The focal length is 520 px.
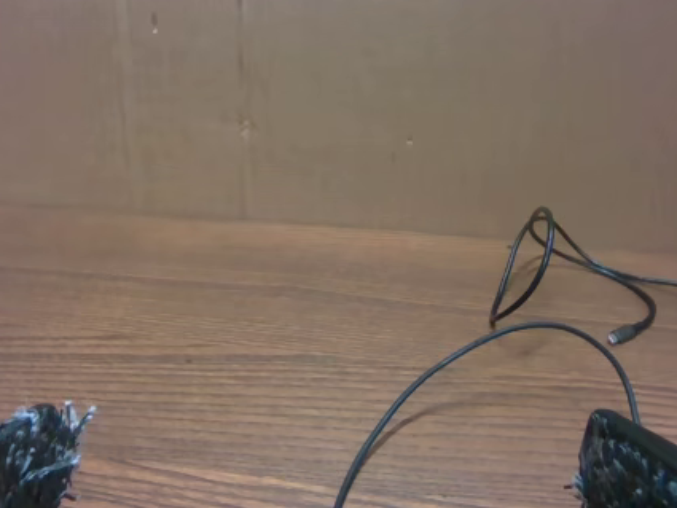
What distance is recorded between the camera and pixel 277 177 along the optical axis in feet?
2.040

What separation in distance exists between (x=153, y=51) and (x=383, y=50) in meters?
0.258

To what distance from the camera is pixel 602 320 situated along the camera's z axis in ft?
1.534

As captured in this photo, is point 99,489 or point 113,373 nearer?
point 99,489

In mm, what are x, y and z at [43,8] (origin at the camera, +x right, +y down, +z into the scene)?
(-332, -277, 568)

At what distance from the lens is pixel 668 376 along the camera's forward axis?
0.400 m

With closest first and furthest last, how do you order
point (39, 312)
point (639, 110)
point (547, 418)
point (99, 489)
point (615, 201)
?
point (99, 489), point (547, 418), point (39, 312), point (639, 110), point (615, 201)

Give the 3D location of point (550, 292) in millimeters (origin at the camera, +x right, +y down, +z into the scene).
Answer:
(209, 37, 512)

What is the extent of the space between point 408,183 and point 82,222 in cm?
39.7

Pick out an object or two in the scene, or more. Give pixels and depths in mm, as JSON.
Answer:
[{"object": "brown cardboard wall", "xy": [336, 72], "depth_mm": 565}]

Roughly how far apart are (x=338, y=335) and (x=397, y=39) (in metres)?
0.321

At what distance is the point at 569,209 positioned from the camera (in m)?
0.600

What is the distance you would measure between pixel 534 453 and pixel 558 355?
0.373ft

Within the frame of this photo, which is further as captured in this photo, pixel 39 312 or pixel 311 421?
pixel 39 312

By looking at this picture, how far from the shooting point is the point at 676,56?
1.711 feet

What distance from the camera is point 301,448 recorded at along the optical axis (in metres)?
0.326

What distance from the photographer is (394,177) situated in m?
0.607

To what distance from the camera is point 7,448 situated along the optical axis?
7.5 cm
